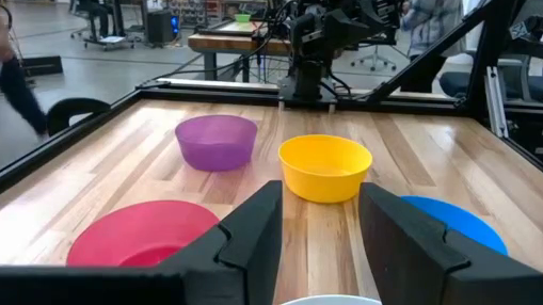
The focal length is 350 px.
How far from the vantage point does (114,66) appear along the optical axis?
388.7 centimetres

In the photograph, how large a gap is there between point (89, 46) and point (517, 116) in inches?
202.77

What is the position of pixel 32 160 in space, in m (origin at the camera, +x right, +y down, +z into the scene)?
(-0.318, 0.010, 0.478)

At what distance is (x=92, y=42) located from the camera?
14.743 ft

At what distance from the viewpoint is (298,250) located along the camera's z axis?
34.8 centimetres

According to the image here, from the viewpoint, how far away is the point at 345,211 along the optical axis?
1.340 ft

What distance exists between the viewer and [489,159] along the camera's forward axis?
544mm

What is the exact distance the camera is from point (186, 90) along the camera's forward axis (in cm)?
80.0

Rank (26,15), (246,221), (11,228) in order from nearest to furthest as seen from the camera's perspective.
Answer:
(246,221) < (11,228) < (26,15)

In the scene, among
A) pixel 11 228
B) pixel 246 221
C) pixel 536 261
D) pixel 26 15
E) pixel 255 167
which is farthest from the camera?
pixel 26 15

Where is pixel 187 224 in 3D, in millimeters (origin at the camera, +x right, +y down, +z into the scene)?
(-81, 70, 345)

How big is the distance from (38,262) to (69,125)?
14.26 inches

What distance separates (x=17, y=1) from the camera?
4.77m

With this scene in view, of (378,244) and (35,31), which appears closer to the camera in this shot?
(378,244)

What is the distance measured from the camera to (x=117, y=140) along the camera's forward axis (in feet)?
1.90

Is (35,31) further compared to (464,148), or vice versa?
(35,31)

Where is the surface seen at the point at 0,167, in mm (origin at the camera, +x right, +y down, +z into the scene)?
(-338, 19, 450)

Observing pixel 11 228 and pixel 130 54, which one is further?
pixel 130 54

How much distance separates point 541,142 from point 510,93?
98.3cm

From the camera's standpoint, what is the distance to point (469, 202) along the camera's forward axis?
1.413ft

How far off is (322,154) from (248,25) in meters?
1.57

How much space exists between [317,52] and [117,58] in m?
4.30
